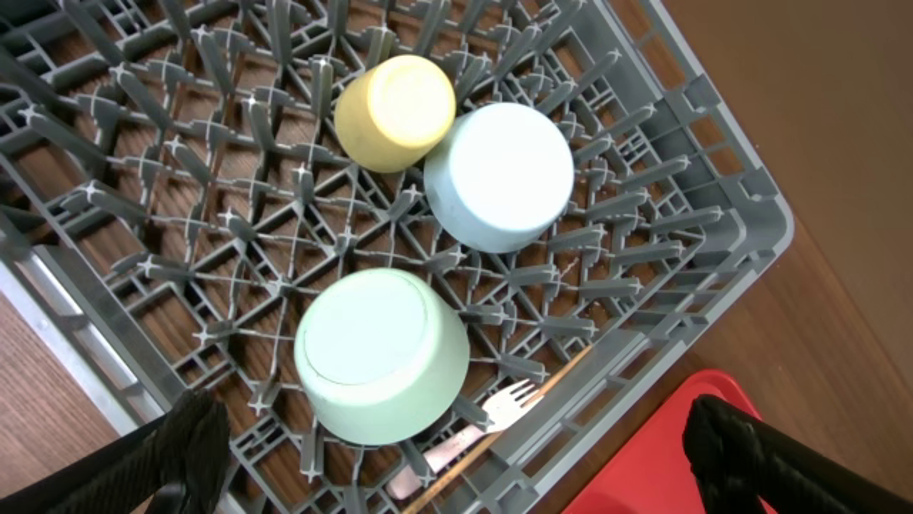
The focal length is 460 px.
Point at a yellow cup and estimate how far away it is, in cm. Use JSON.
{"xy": [397, 102], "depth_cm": 28.5}
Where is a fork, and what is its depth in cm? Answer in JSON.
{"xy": [515, 400], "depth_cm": 34.6}
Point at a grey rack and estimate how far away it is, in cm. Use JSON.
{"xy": [191, 209], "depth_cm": 35.1}
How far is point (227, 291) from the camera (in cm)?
35.6
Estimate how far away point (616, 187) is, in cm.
45.9
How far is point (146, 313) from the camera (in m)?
0.35
